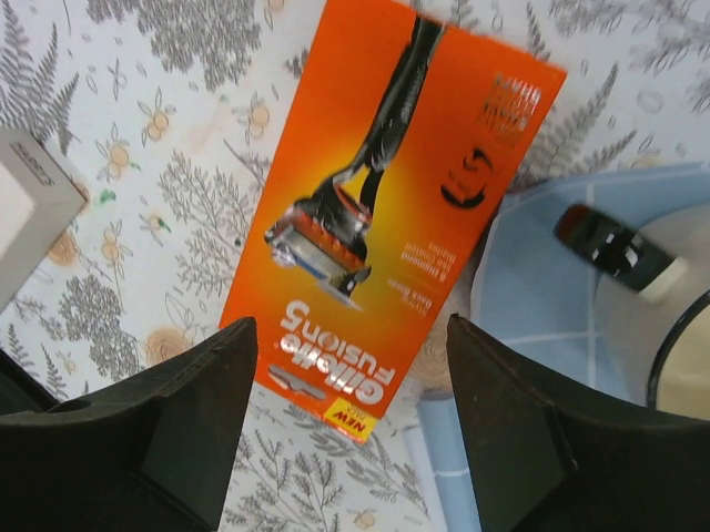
Say the white box located at (40, 200) is blown leftward. Does it drift toward the middle or the edge of the image? Answer: The edge
If the white box located at (40, 200) swapped spots with whatever lies at the centre of the frame, would the white box located at (40, 200) head left or right? Answer: Right
